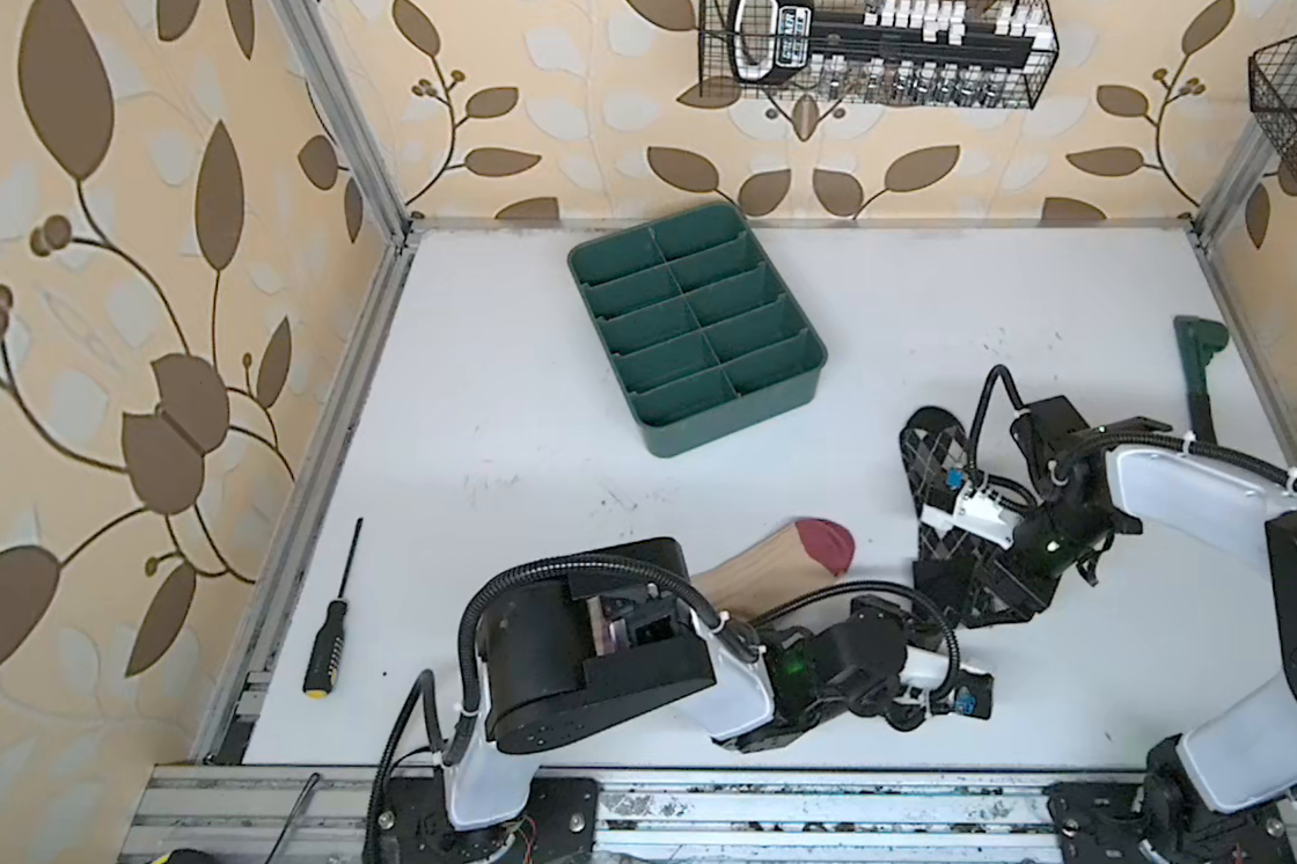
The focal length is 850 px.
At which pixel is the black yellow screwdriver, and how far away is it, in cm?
(327, 651), 83.3 cm
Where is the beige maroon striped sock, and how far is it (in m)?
(799, 556), 0.901 m
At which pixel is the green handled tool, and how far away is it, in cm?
(1200, 338), 107.1 cm
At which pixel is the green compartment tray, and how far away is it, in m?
(705, 327), 1.028 m
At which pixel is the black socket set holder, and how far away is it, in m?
(776, 30), 0.849 m
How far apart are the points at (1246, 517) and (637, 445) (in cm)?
62.9
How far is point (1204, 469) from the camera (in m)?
0.60
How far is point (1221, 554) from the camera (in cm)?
56.9
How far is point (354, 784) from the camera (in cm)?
78.1
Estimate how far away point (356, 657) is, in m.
0.85
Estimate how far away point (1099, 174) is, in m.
1.21
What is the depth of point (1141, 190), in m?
1.21
